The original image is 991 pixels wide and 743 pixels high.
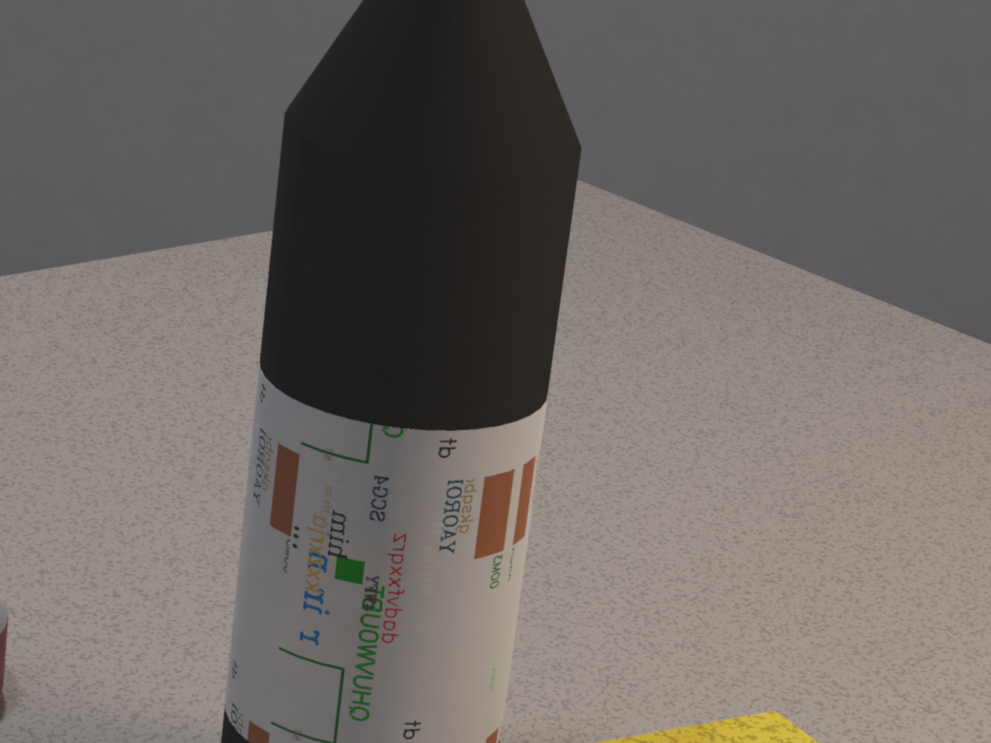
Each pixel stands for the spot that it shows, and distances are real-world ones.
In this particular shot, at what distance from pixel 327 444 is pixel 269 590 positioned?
55 mm

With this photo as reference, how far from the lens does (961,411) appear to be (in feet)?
4.54

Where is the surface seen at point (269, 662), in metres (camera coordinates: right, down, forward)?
(-0.068, 0.088, 0.891)

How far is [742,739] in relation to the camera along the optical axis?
964mm

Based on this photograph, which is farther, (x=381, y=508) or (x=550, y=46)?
(x=550, y=46)

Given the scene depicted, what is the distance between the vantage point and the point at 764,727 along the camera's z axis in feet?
3.19

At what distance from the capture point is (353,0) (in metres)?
3.38

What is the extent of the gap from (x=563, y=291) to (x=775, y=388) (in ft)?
0.48

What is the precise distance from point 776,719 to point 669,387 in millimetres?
400

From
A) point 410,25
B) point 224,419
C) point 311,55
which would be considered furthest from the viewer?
point 311,55

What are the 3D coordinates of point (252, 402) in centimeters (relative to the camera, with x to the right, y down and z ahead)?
(-10.6, 1.4, 128.3)

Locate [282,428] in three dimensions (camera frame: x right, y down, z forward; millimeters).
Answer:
(-63, 17, 868)

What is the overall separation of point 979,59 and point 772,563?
2331mm

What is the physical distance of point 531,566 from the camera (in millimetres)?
1154

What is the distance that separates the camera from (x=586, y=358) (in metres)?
1.39

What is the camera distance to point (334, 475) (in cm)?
86.0

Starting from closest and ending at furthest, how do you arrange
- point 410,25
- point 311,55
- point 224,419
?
point 410,25 → point 224,419 → point 311,55

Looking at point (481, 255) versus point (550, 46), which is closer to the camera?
point (481, 255)

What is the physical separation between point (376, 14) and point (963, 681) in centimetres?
40.2

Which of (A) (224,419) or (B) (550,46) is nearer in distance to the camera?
(A) (224,419)

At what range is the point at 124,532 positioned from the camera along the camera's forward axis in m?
1.14

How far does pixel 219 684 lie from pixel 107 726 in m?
0.05

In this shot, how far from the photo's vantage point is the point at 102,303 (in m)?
1.38
